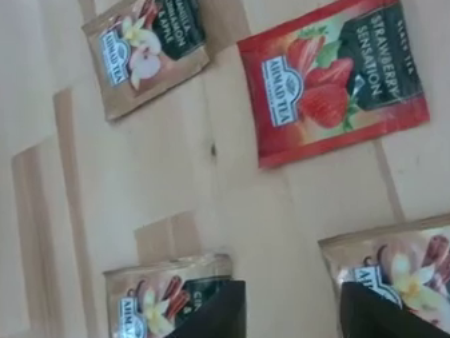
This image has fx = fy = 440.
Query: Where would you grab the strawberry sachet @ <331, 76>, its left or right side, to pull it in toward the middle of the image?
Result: left
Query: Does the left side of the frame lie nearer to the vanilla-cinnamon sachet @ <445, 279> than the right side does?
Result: no
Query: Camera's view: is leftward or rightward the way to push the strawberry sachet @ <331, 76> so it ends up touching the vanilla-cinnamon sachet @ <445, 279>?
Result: rightward
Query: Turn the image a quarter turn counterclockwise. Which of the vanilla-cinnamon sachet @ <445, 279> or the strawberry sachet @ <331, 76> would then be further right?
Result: the vanilla-cinnamon sachet
